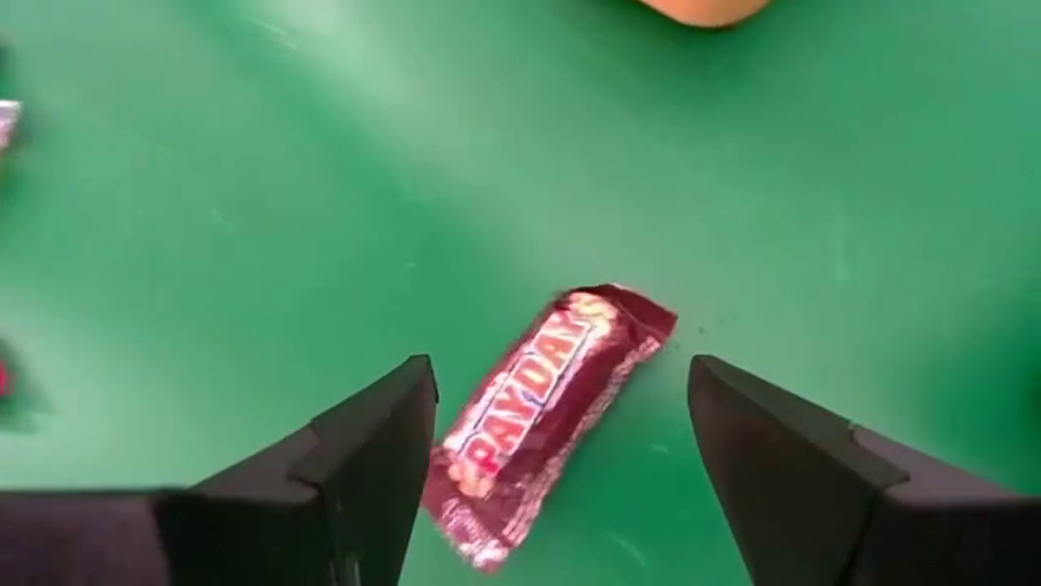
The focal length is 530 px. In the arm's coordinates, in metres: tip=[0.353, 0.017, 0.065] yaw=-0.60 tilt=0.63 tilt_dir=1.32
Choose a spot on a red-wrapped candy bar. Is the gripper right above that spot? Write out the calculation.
Red-wrapped candy bar: pixel (547, 391)
Going straight down, the gripper lands at: (593, 391)
Error right in the picture ≈ -0.012 m
Error up in the picture ≈ 0.000 m
Picture right, in the arm's axes = (cos(yaw), sin(yaw)) = (cos(-0.60), sin(-0.60)) = (0.825, -0.565)
Picture up, in the arm's axes = (-sin(yaw), cos(yaw)) = (0.565, 0.825)
Move = error right · picture right + error up · picture up = -0.012 · (0.825, -0.565) + 0.000 · (0.565, 0.825) = (-0.010, 0.007) m
New position = tip + move = (0.353, 0.017) + (-0.010, 0.007) = (0.343, 0.024) m
Distance to move = √((-0.010)² + 0.007²) = 0.012 m
Lined up (within 0.02 m)? 0.012 < 0.02, so yes
